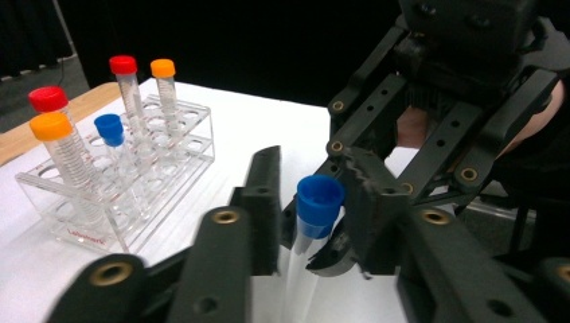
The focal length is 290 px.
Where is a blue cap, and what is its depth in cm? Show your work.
Location: (319, 189)
Endpoints: (320, 175), (320, 237)
Apparent size = 237 - 175 = 62 px
True size ≈ 2.3 cm
Distance = focal length · true size / apparent size = 290 · 2.3 / 62 = 10.8 cm
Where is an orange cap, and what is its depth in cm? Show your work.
Location: (50, 124)
Endpoints: (44, 114), (57, 139)
Apparent size = √((57 - 44)² + (139 - 114)²) = 28 px
True size ≈ 1.9 cm
Distance = focal length · true size / apparent size = 290 · 1.9 / 28 = 19.7 cm
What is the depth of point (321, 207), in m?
0.102
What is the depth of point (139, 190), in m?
0.272
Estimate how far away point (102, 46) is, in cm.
123.4
